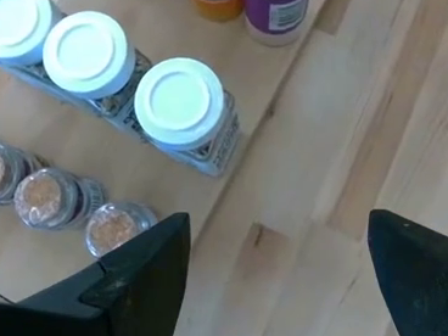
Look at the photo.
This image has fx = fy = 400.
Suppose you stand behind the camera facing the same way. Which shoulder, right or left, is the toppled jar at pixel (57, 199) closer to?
left
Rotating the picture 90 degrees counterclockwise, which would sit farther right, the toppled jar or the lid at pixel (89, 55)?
the toppled jar
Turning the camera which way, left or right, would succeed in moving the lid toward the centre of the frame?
left
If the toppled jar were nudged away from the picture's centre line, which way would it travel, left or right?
left
